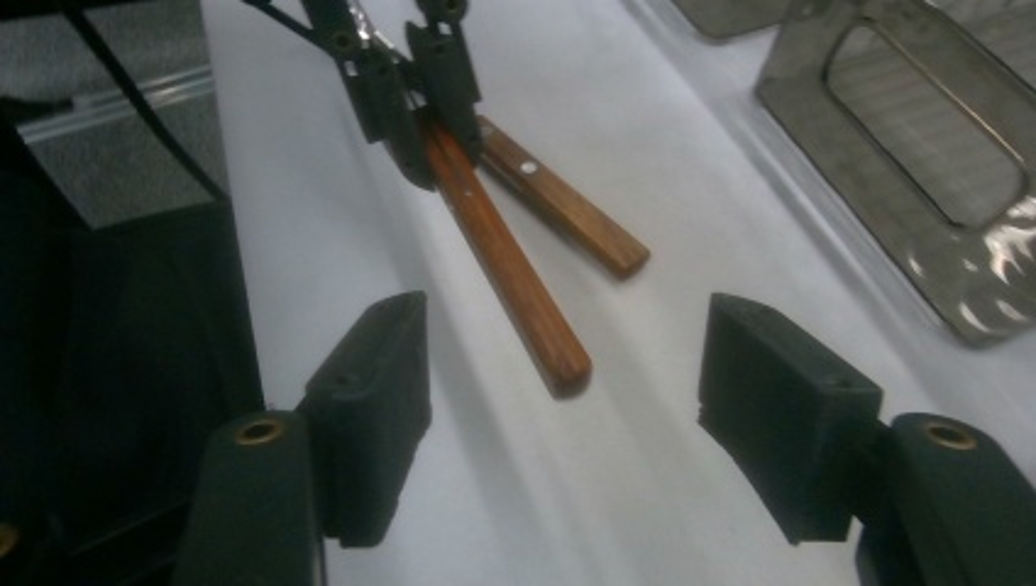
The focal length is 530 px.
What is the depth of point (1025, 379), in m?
0.188
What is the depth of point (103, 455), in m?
0.202
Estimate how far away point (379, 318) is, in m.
0.089
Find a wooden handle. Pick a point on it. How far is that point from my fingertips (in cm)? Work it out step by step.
Where the fingertips would meet: pixel (559, 324), depth: about 11.2 cm
Wooden handle: pixel (546, 191), depth: about 21.4 cm
Forward = object depth - fingertip depth = 21.4 - 11.2 = 10.2 cm
Right of the fingertips: about 0.3 cm
Down from the fingertips: about -4.7 cm
Distance = sqrt(forward^2 + right^2 + down^2) = sqrt(10.2^2 + 0.3^2 + (-4.7)^2) = 11.2 cm
